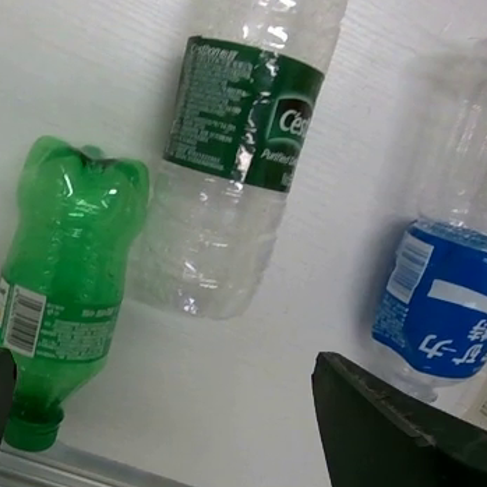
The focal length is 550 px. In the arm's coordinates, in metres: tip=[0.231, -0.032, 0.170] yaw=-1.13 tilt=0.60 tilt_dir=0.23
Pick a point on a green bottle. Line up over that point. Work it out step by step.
Green bottle: pixel (81, 198)
Going straight down, the gripper lands at: (135, 260)
Offset right in the image ≈ -0.024 m
Offset up in the image ≈ 0.033 m
Image right, in the arm's axes = (cos(yaw), sin(yaw)) = (cos(-1.13), sin(-1.13)) = (0.427, -0.904)
Image up, in the arm's axes = (-sin(yaw), cos(yaw)) = (0.904, 0.427)
Move = offset right × image right + offset up × image up = -0.024 × (0.427, -0.904) + 0.033 × (0.904, 0.427) = (0.020, 0.036) m
Target = tip + move = (0.231, -0.032) + (0.020, 0.036) = (0.251, 0.004) m
Length of the move = √(0.020² + 0.036²) = 0.041 m
Lined up before the move (within 0.02 m)? 0.041 ≥ 0.02, so no
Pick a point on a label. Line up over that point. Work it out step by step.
Label: pixel (244, 103)
Going straight down, the gripper lands at: (135, 260)
Offset right in the image ≈ 0.044 m
Offset up in the image ≈ 0.071 m
Image right, in the arm's axes = (cos(yaw), sin(yaw)) = (cos(-1.13), sin(-1.13)) = (0.427, -0.904)
Image up, in the arm's axes = (-sin(yaw), cos(yaw)) = (0.904, 0.427)
Move = offset right × image right + offset up × image up = 0.044 × (0.427, -0.904) + 0.071 × (0.904, 0.427) = (0.083, -0.009) m
Target = tip + move = (0.231, -0.032) + (0.083, -0.009) = (0.314, -0.041) m
Length of the move = √(0.083² + (-0.009)²) = 0.083 m
Lined up before the move (within 0.02 m)? 0.083 ≥ 0.02, so no
